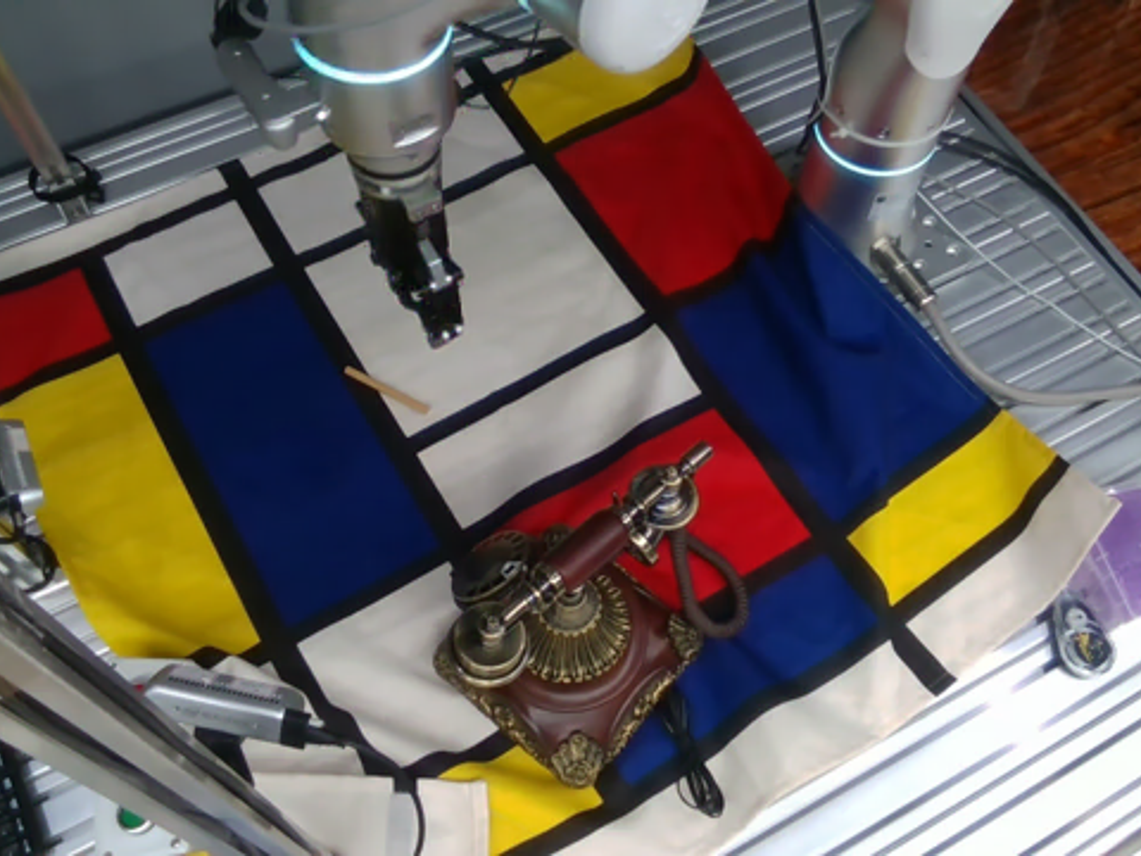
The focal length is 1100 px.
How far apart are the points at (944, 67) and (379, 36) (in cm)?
54.1
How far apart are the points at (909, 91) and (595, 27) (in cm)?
45.9
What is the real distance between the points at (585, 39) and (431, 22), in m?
0.104
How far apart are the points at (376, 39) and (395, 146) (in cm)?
9.2
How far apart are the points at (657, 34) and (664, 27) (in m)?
0.006
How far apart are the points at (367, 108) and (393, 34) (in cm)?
6.3
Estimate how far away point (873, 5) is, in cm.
94.6
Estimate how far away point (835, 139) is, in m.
1.075
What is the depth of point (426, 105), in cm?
72.2
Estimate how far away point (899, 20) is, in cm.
92.1
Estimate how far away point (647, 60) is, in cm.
66.6
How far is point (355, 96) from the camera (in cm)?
70.7
